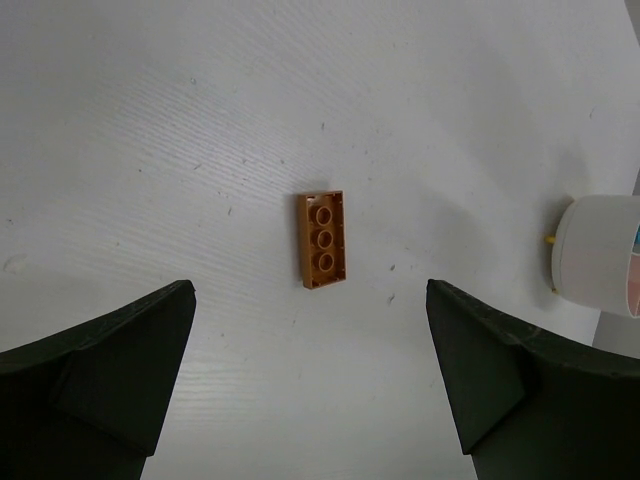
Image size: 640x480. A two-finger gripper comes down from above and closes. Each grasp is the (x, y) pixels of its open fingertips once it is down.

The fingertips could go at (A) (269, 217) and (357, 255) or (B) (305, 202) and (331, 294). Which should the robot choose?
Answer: A

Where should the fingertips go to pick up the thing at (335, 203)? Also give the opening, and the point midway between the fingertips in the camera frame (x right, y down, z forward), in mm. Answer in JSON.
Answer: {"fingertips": [[285, 244], [347, 231]], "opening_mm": 53, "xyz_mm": [-3, -5, 271]}

